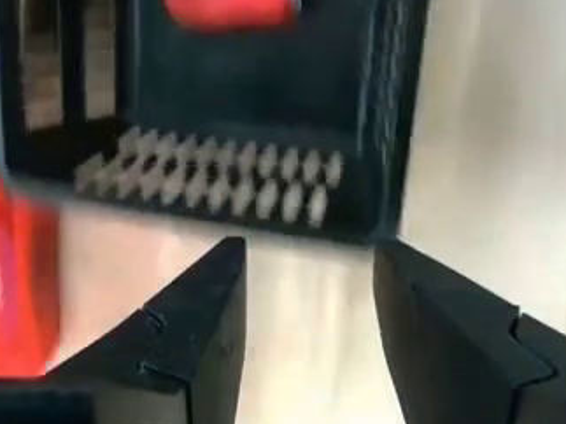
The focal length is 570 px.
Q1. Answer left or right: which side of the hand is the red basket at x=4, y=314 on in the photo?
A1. left

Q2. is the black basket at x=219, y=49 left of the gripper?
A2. yes

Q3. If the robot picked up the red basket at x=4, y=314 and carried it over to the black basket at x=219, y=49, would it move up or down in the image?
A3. up

